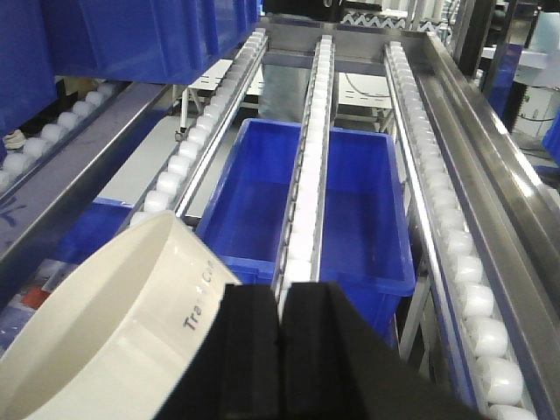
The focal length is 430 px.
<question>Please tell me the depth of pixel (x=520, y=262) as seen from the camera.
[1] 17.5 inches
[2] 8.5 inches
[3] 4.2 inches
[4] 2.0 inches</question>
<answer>1</answer>
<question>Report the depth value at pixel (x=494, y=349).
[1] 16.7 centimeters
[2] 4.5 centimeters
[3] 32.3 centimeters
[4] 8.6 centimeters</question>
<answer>3</answer>
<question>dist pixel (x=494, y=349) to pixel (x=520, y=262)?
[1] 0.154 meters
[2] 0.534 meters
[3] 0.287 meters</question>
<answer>1</answer>
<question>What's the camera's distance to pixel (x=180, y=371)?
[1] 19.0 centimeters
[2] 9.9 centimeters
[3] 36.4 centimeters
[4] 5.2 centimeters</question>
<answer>1</answer>
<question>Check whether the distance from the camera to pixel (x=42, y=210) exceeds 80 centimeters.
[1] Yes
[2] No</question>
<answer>2</answer>
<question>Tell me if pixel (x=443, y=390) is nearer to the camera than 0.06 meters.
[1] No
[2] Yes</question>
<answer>1</answer>
